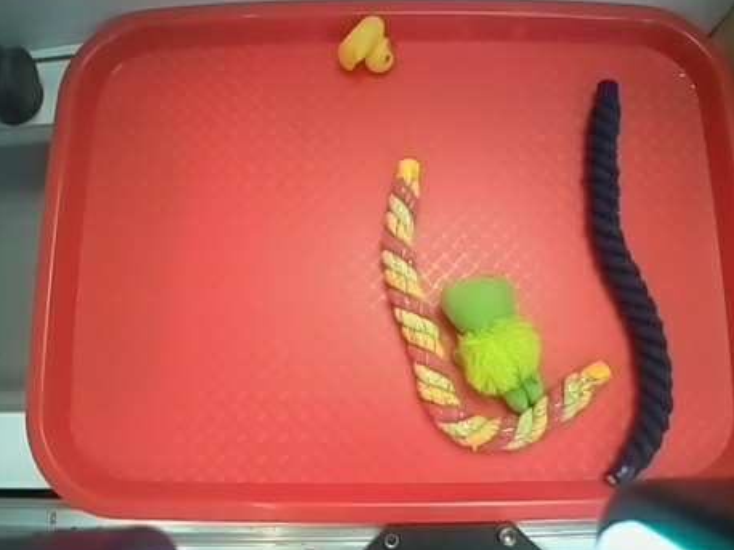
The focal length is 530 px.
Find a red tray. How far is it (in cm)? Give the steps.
Position in the image: (95, 242)
Edge pixels: (403, 0), (403, 521)
Apparent span = 521 − 0 = 521 px
Real span ≈ 30.0 cm
Depth = focal length × real span / apparent span = 530 × 30.0 / 521 = 30.5 cm
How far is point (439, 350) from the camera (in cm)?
28.8
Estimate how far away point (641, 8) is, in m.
0.310
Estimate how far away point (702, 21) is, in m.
0.319
